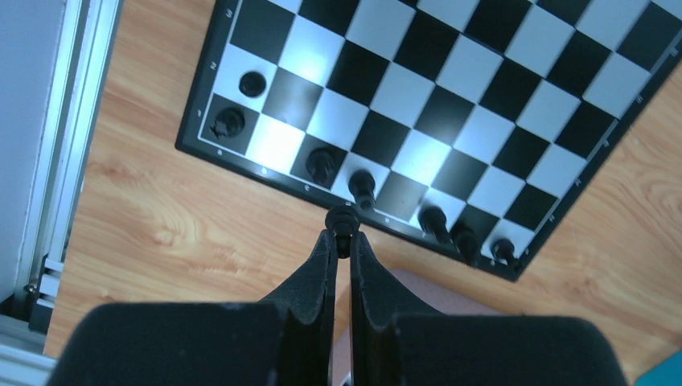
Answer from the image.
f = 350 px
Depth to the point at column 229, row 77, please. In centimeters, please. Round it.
That's 22 centimeters.
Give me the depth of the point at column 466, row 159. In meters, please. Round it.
It's roughly 0.24 meters from the lens.
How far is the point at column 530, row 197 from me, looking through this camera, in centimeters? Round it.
About 26 centimeters from the camera.
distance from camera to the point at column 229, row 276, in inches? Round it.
Estimated at 11 inches.
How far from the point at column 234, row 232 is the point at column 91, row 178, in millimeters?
It's about 110 millimeters.
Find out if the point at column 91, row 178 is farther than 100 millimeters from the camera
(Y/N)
Y
